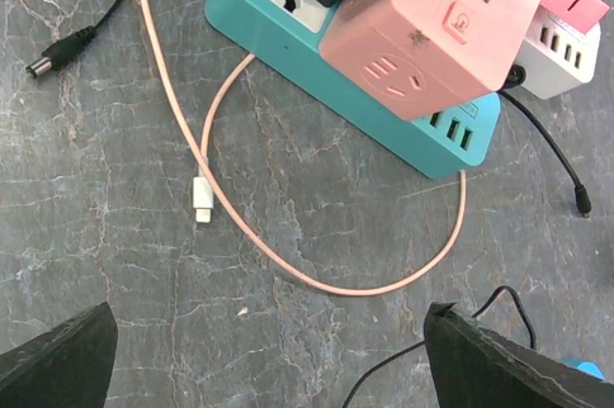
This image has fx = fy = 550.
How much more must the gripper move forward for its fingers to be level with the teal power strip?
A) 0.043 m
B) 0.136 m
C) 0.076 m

B

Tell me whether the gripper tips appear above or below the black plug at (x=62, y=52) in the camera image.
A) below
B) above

A

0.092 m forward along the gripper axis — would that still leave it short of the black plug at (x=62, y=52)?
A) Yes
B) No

A

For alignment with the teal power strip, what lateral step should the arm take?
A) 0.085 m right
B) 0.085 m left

A

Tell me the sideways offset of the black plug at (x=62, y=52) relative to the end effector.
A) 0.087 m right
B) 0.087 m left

B

